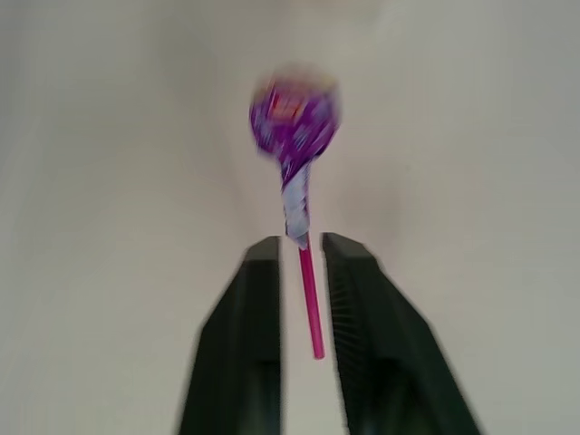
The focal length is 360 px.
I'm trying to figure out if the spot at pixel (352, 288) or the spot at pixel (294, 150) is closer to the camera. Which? spot at pixel (352, 288)
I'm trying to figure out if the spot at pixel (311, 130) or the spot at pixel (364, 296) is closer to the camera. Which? spot at pixel (364, 296)
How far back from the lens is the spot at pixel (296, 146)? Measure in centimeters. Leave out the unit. 9.5
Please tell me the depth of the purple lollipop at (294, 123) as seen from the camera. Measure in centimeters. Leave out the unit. 9.4
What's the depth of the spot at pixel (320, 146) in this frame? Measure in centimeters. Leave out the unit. 9.6
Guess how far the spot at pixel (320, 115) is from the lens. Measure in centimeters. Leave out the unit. 9.3
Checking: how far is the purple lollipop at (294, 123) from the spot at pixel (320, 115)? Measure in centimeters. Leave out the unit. 0.7
